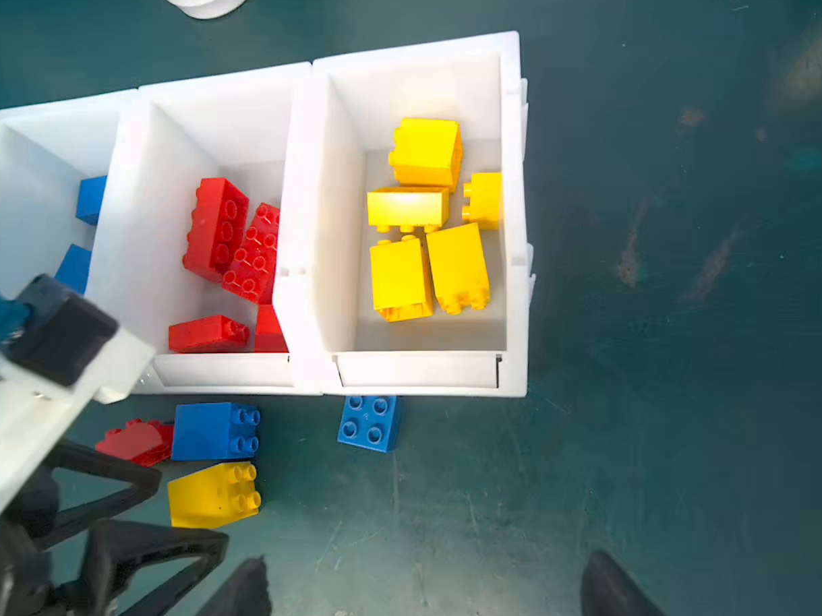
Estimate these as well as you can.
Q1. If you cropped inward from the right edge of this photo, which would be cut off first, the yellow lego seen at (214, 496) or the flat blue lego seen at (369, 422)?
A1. The flat blue lego

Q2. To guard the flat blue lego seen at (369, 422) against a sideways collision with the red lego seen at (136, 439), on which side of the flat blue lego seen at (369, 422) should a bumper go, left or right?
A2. Left

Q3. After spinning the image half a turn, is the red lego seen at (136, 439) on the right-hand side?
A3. Yes

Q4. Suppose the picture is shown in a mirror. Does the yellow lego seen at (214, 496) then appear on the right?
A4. Yes

